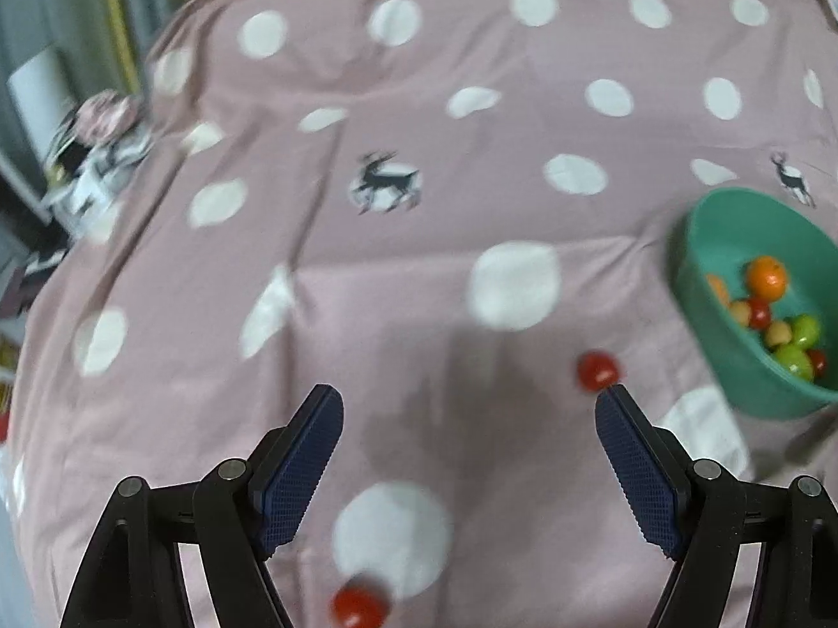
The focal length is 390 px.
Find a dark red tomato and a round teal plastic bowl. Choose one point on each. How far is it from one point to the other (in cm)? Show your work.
Dark red tomato: at (596, 367), depth ≈ 23.9 cm
Round teal plastic bowl: at (735, 226), depth ≈ 30.3 cm
Offset across the image ≈ 19.6 cm
Depth offset = 30.3 − 23.9 = 6.4 cm
Total distance = √(offset across the image² + depth offset²) = √(19.6² + 6.4²) = 20.6 cm
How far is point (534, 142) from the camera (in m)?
0.430
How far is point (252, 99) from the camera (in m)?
0.453
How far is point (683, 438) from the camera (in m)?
0.214
